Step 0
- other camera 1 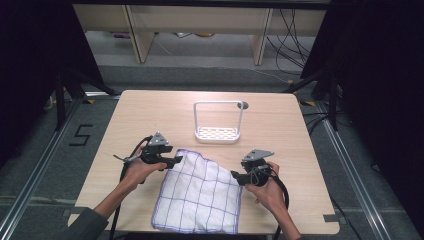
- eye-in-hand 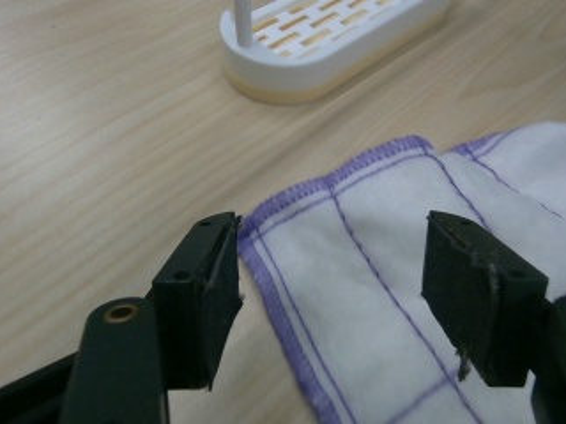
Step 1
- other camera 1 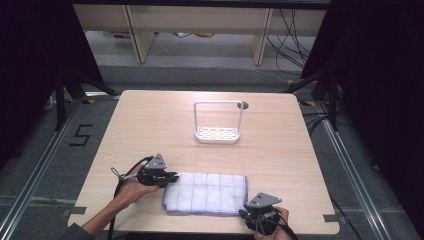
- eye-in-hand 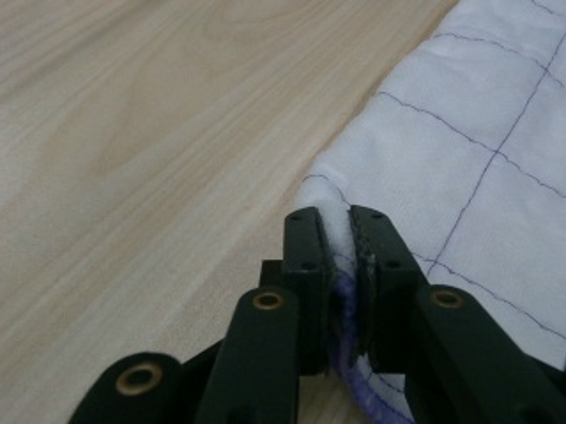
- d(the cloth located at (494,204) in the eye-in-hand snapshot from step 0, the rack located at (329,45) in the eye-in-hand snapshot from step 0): 108 millimeters
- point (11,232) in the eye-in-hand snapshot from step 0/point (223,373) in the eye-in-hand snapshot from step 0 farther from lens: point (11,232) in the eye-in-hand snapshot from step 0
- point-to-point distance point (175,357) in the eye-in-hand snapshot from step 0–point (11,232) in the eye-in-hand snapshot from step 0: 125 millimeters
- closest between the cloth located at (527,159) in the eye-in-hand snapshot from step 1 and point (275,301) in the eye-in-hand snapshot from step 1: point (275,301) in the eye-in-hand snapshot from step 1
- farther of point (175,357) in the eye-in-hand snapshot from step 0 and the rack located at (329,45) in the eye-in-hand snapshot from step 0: the rack located at (329,45) in the eye-in-hand snapshot from step 0
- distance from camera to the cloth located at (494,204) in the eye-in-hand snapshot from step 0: 167 millimeters
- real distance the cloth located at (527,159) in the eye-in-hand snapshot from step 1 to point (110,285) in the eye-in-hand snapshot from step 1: 136 millimeters
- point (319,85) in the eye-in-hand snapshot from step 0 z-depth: 193 millimeters
